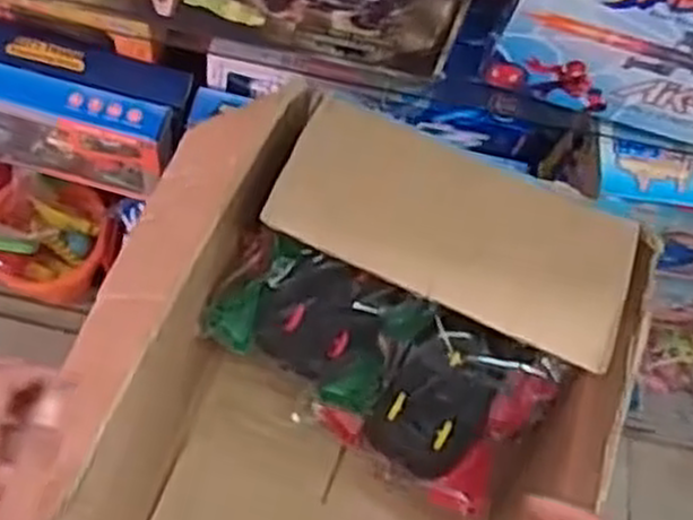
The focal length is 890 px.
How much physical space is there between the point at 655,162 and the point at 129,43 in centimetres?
52.4

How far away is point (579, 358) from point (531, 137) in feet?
1.077

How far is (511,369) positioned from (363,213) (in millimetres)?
199

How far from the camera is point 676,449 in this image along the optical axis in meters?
1.523

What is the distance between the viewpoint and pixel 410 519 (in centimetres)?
84.5

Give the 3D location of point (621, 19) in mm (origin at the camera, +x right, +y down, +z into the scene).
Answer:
(206, -184, 682)

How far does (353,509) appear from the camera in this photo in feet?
2.772

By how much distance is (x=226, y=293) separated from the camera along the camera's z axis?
73.7cm

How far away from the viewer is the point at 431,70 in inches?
30.07

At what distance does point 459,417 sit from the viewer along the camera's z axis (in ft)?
2.608

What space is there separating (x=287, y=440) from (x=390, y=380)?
0.442ft

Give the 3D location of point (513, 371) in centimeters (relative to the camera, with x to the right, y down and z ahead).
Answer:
(13.6, 8.9, 78.5)

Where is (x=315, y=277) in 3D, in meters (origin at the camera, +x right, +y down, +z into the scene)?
(-0.026, 0.012, 0.720)

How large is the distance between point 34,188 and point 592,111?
0.785 metres

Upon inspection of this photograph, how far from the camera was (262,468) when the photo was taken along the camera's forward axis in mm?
848

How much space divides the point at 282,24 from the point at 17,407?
1.245 feet

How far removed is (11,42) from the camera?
34.80 inches

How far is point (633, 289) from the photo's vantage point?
27.10 inches
